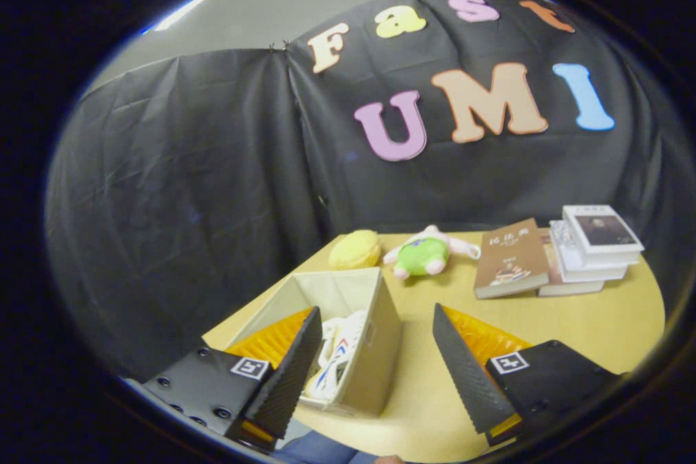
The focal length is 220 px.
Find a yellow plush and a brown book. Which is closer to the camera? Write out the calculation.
Yellow plush: at (355, 249), depth: about 65.7 cm
Brown book: at (510, 258), depth: about 45.3 cm
Depths: 45.3 < 65.7
Closer: brown book
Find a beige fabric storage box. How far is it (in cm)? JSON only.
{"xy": [379, 340], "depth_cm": 27.9}
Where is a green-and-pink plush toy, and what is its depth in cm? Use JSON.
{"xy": [425, 253], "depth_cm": 53.0}
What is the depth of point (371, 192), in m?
1.06
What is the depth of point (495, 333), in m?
0.10
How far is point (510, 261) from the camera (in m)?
0.44
